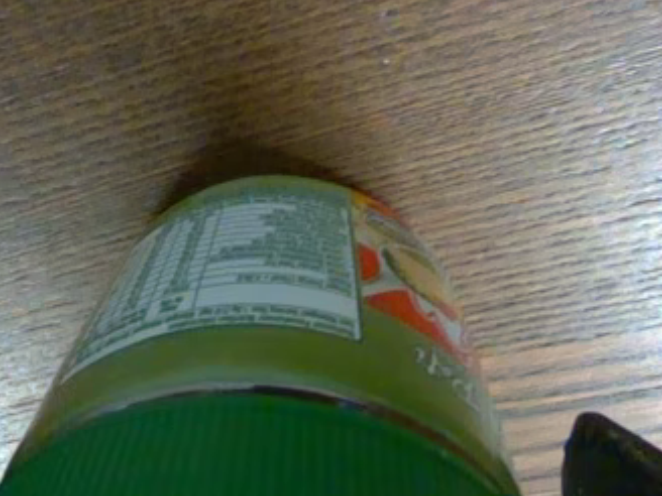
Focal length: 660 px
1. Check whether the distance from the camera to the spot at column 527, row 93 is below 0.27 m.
Yep
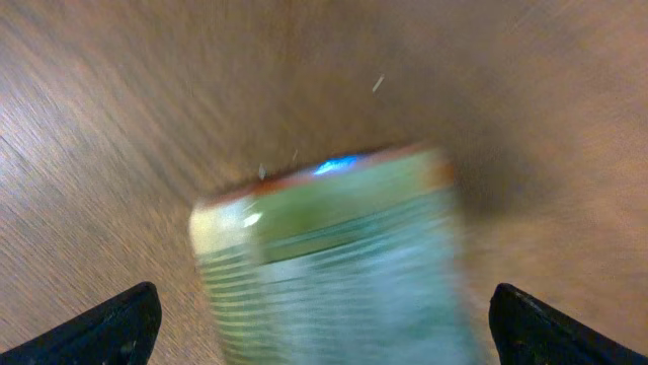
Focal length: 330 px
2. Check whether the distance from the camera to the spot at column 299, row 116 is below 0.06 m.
Nope
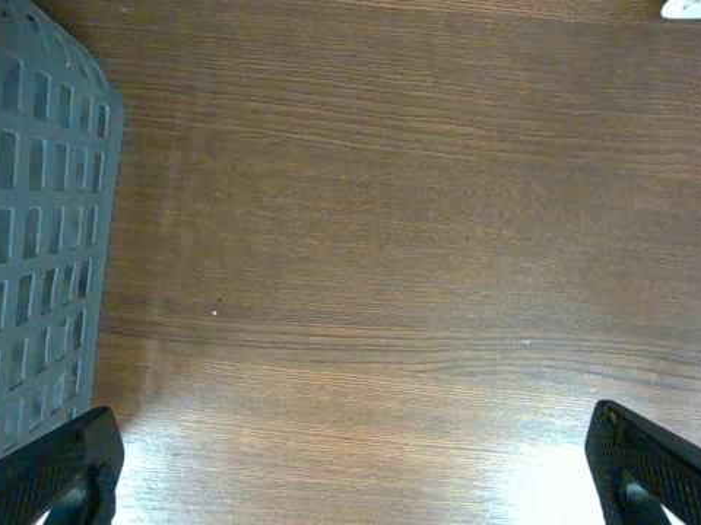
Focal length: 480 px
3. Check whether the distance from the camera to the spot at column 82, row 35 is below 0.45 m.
Yep
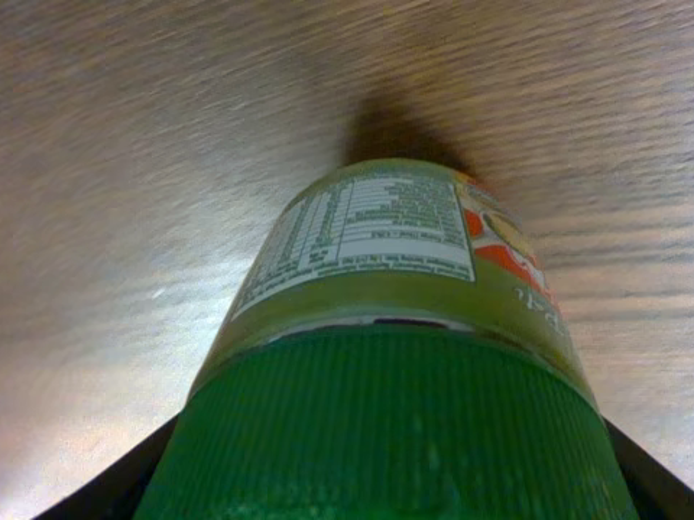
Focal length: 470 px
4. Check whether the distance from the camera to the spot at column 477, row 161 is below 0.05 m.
Nope
